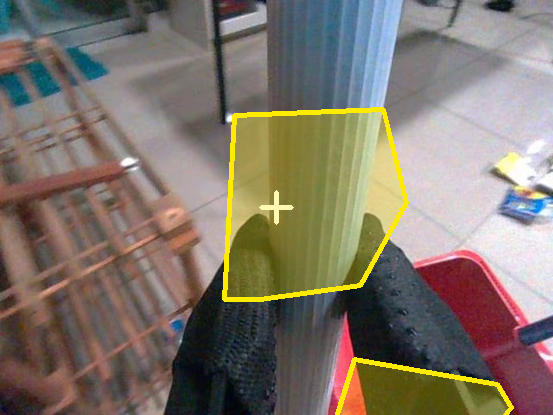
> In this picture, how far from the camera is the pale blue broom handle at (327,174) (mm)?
Roughly 65 mm.
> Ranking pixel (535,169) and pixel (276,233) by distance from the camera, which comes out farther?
Farther: pixel (535,169)
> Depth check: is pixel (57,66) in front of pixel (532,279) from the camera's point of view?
Yes
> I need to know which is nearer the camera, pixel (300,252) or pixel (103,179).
I'd say pixel (300,252).
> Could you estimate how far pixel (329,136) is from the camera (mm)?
Close to 62 mm.
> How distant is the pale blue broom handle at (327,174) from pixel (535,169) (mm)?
Roughly 1399 mm.
